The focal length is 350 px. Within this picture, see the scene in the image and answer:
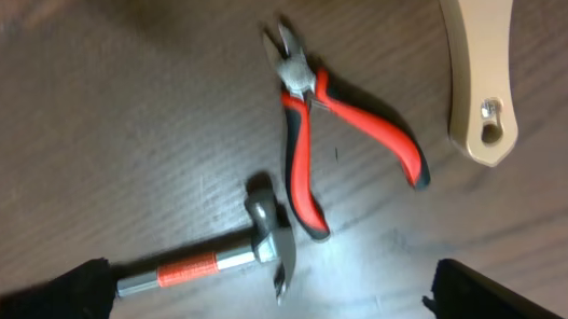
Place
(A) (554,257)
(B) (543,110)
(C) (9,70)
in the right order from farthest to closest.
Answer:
(A) (554,257)
(B) (543,110)
(C) (9,70)

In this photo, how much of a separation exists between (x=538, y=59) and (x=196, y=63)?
16.2cm

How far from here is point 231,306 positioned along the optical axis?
21.5 cm

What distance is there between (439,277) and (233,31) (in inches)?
4.89

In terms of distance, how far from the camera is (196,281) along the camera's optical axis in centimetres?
20.5

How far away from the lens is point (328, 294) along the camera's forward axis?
0.218 m

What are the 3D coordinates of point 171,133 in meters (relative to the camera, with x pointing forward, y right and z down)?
(0.170, -0.055, -0.013)

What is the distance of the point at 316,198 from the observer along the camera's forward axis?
0.191 metres

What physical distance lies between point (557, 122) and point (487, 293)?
0.506 ft

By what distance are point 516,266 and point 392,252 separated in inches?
3.23

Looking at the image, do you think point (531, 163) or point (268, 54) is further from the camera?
point (531, 163)

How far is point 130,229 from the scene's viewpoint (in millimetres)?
188

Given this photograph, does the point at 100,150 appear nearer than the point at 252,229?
Yes

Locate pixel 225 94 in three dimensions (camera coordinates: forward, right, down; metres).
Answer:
(0.165, -0.028, -0.031)

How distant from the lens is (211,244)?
0.643ft

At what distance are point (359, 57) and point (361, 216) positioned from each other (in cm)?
8.6

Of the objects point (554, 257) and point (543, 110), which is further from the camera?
point (554, 257)

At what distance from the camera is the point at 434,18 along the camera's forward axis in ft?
0.525

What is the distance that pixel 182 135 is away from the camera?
0.170 m

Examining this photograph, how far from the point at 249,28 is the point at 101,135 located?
0.288 ft

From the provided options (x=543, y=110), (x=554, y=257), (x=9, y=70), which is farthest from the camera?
(x=554, y=257)

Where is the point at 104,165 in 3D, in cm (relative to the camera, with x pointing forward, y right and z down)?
(17.3, -9.1, 0.3)

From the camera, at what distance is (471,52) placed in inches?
5.96
